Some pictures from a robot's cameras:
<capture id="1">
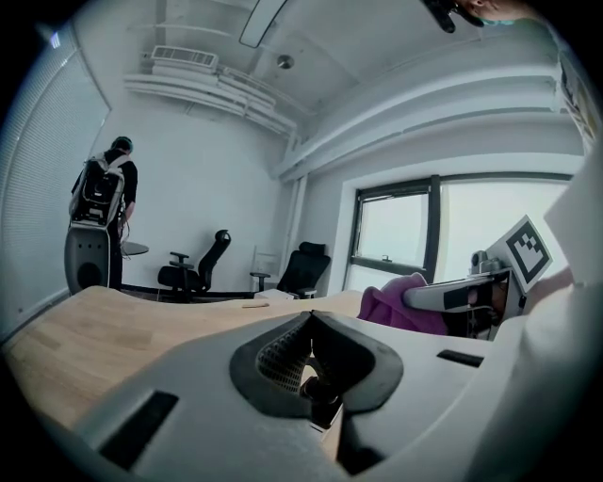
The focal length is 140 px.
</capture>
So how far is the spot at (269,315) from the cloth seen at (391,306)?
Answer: about 0.43 metres
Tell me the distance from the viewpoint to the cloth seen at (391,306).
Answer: about 0.16 metres
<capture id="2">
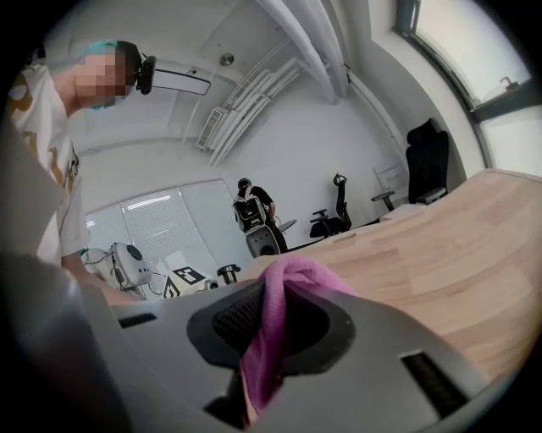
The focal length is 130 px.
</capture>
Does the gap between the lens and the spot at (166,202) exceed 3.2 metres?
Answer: nope
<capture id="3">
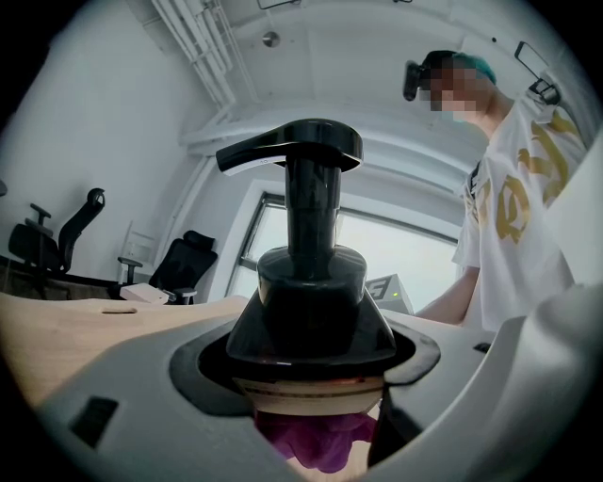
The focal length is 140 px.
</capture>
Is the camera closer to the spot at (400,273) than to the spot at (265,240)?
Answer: yep
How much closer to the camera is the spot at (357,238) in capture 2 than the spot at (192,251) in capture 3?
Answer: 0.74 metres
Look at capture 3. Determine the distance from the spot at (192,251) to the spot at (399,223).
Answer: about 2.12 metres
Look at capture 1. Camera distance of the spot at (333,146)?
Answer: about 1.28 metres
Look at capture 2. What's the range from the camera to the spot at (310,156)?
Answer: about 1.92 metres
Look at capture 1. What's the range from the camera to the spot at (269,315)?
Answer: about 0.47 metres
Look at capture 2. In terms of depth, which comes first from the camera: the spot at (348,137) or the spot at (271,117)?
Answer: the spot at (348,137)
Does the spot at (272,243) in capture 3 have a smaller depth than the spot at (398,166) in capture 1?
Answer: nope
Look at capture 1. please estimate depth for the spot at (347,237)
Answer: about 1.64 metres
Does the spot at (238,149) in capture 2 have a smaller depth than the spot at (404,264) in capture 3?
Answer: nope
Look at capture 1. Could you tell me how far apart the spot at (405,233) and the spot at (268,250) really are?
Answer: about 1.85 metres
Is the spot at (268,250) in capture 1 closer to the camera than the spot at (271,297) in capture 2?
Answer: nope
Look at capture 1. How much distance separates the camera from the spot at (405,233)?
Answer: about 1.24 metres
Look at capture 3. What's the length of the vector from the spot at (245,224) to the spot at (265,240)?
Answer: about 0.30 metres
